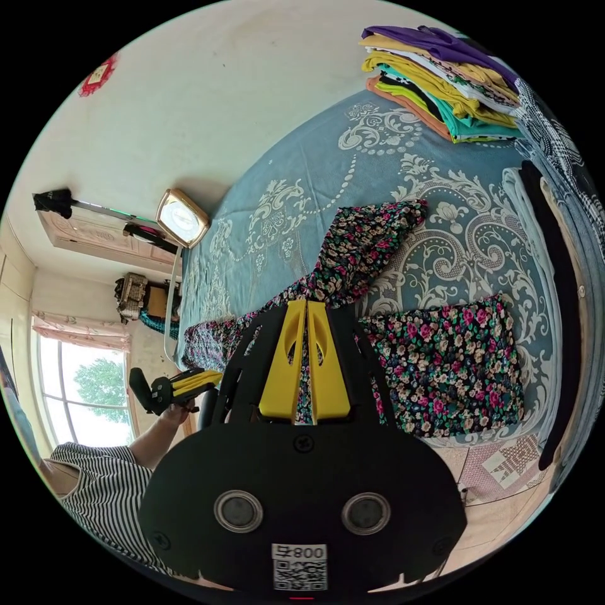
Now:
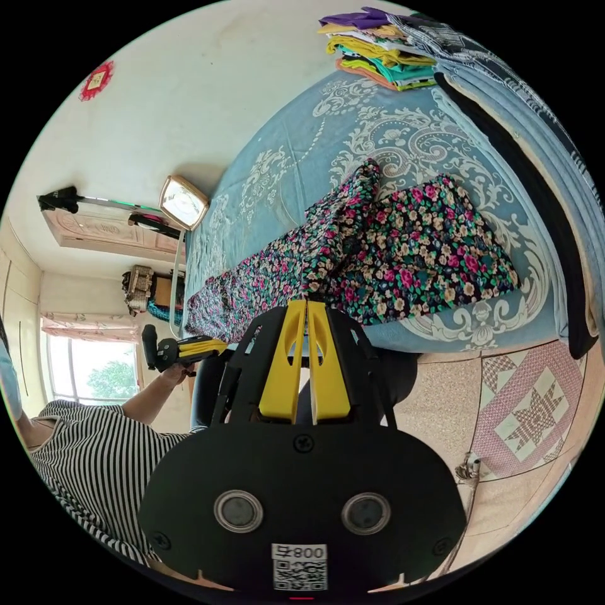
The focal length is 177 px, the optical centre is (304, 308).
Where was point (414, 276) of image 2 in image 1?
[445, 406]
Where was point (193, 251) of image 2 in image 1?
[191, 273]
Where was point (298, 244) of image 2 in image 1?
hidden
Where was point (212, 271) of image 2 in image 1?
[212, 308]
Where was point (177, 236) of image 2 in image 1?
[174, 251]
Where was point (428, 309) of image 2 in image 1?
[448, 434]
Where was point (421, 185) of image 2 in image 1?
[474, 306]
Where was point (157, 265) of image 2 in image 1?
[151, 274]
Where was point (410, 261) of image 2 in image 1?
[444, 389]
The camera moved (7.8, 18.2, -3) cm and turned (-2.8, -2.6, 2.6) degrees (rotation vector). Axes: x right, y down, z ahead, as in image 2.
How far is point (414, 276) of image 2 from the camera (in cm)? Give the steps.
In image 1: (445, 406)
Lens distortion: too large to triangulate
Depth by eye ≈ 22.7 cm
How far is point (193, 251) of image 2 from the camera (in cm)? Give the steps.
In image 1: (191, 273)
Lens distortion: too large to triangulate
Depth by eye ≈ 131.9 cm
